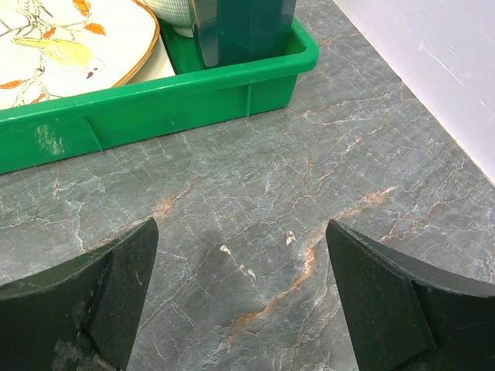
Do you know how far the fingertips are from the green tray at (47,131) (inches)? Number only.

6.4

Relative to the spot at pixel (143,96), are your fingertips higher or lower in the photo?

lower

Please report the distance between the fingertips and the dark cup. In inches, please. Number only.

5.9

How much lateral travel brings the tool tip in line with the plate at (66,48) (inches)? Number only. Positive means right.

-6.6

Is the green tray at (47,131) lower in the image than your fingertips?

no

